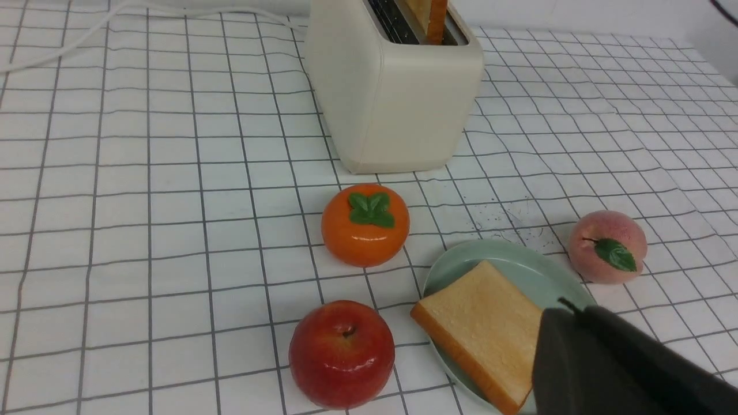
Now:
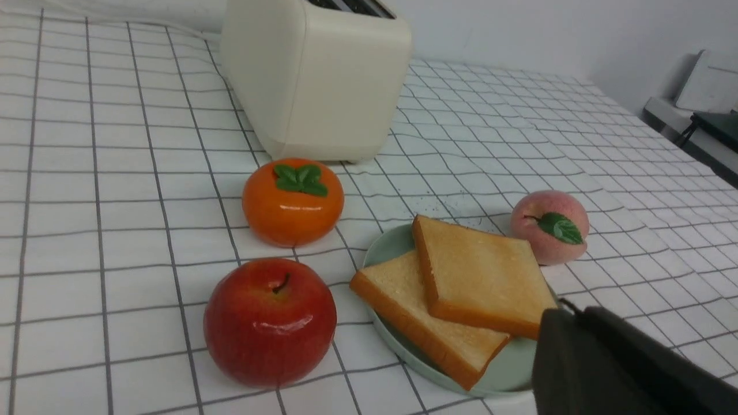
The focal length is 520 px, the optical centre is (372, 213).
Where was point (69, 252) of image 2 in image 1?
[184, 273]
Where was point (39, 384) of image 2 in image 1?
[169, 394]
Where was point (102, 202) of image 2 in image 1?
[208, 221]
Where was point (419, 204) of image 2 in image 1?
[482, 214]
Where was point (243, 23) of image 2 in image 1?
[325, 38]
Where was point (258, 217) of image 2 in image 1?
[334, 244]
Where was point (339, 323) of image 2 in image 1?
[398, 348]
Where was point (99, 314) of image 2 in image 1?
[209, 333]
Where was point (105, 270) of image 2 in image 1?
[212, 290]
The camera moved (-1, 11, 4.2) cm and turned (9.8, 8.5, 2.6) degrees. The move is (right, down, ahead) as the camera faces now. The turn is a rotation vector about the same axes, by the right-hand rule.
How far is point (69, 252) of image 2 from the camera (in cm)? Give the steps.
Same point in image 1: (184, 273)
Lens distortion: small
Without the rotation = (184, 273) rotated by (-9.8, -8.5, -2.6) degrees = (87, 385)
Parallax in y = 385 − 252 = 133 px
Pixels from centre = 385 − 213 = 172 px
Depth = (focal length × move down − pixels from centre × move ahead) ÷ parallax = (520 × 11 − 172 × 4.2) ÷ 133 = (5720 − 722.4) ÷ 133 = 4997.6 ÷ 133 = 37.6 cm
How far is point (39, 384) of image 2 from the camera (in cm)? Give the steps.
Same point in image 1: (169, 394)
Lens distortion: small
Without the rotation = (169, 394) rotated by (-9.8, -8.5, -2.6) degrees = (64, 533)
Parallax in y = 533 − 384 = 149 px
Pixels from centre = 533 − 213 = 320 px
Depth = (focal length × move down − pixels from centre × move ahead) ÷ parallax = (520 × 11 − 320 × 4.2) ÷ 149 = (5720 − 1344) ÷ 149 = 4376 ÷ 149 = 29.4 cm
